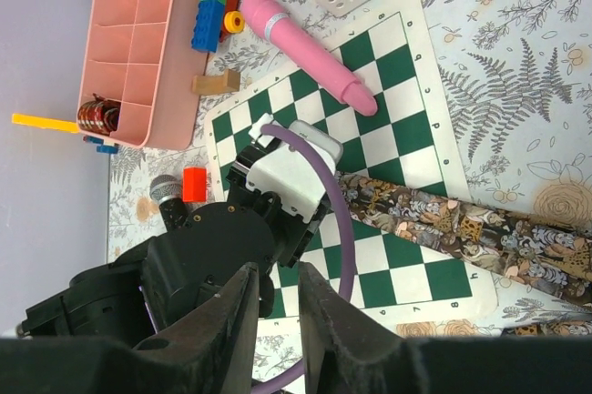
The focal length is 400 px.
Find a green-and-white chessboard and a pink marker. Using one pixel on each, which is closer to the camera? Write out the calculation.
Green-and-white chessboard: at (416, 286), depth ≈ 39.4 cm
Pink marker: at (266, 17), depth ≈ 47.0 cm
Compare the depths: 39.4 < 47.0
Answer: green-and-white chessboard
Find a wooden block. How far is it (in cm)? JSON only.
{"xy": [209, 85], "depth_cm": 57.1}
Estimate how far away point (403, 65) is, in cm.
40.5
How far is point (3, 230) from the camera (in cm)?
71.3
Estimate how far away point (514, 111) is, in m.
0.343
